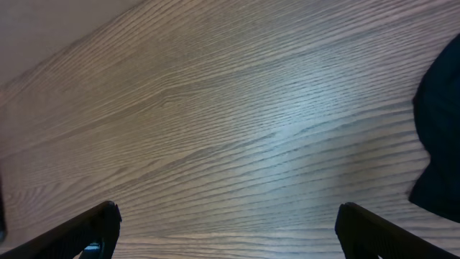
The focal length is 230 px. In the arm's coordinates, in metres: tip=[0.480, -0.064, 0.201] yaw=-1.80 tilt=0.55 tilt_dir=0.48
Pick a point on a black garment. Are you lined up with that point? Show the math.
Black garment: at (435, 194)
Where the gripper would land: (291, 154)
Offset right in the image ≈ 0.141 m
Offset up in the image ≈ -0.032 m
Image right, in the arm's axes = (cos(yaw), sin(yaw)) = (cos(-1.80), sin(-1.80)) = (-0.227, -0.974)
Image up, in the arm's axes = (-sin(yaw), cos(yaw)) = (0.974, -0.227)
Move = offset right * image right + offset up * image up = 0.141 * (-0.227, -0.974) + (-0.032) * (0.974, -0.227) = (-0.063, -0.130) m
Target = tip + move = (0.480, -0.064) + (-0.063, -0.130) = (0.417, -0.194) m
Distance to move = sqrt((-0.063)^2 + (-0.130)^2) = 0.144 m
Lined up (within 0.02 m)? 0.144 >= 0.02, so no
